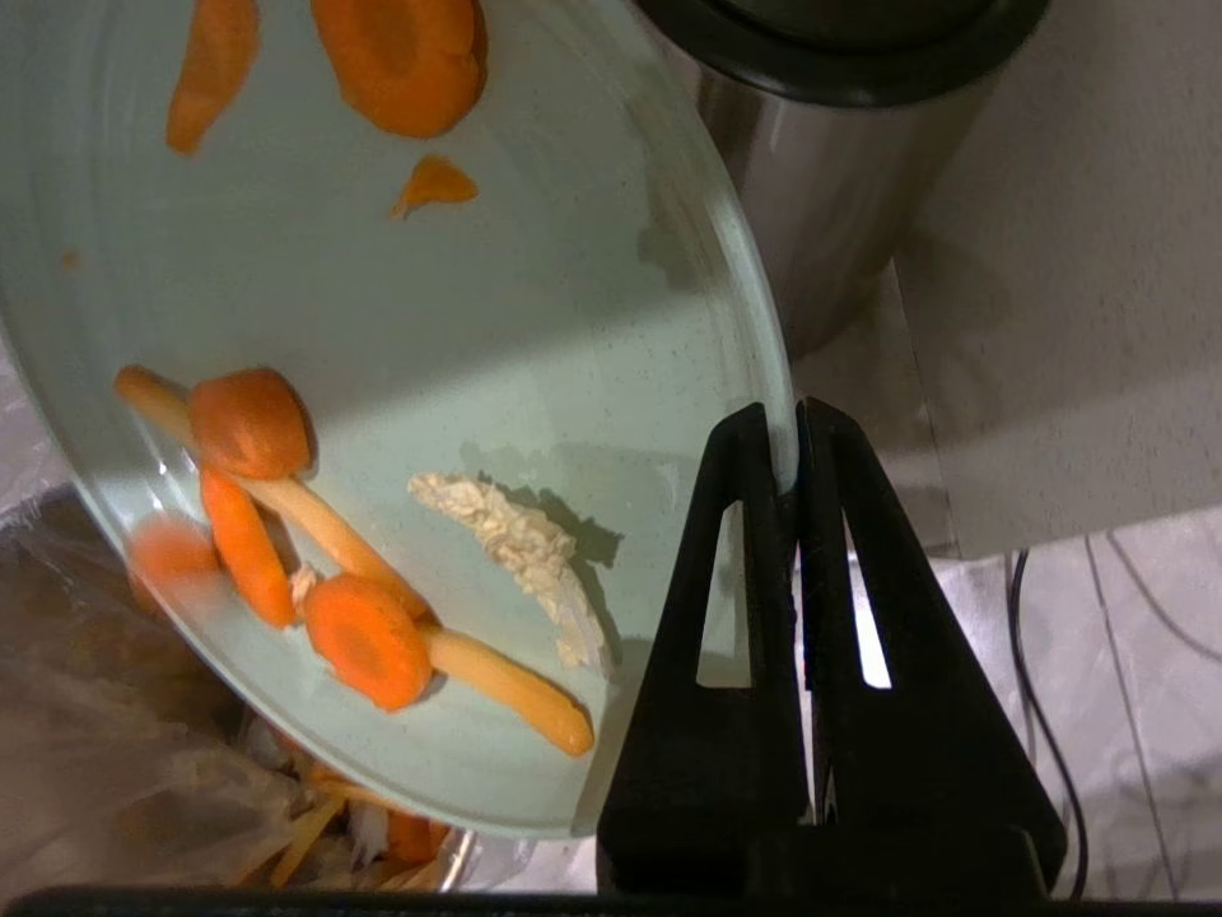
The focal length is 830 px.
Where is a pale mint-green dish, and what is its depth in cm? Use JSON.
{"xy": [519, 339], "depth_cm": 16.4}
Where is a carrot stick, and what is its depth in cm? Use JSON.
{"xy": [248, 552], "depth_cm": 19.8}
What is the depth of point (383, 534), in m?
0.20
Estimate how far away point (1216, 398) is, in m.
0.31
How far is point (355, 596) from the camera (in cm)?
19.0
